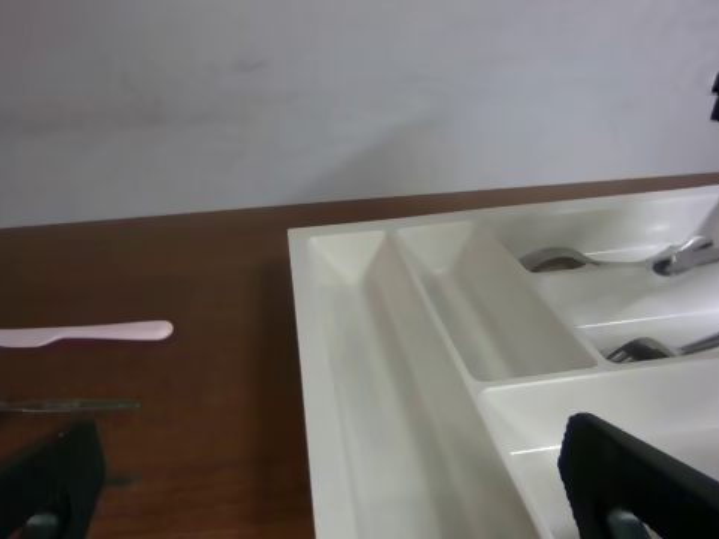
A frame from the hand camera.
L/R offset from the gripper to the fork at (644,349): right by 22.0 cm
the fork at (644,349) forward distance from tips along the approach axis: 21.3 cm
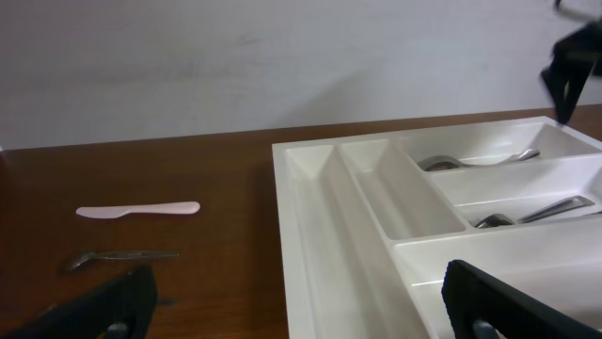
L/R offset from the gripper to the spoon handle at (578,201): right by 34.0 cm
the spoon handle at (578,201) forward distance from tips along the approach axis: 24.6 cm
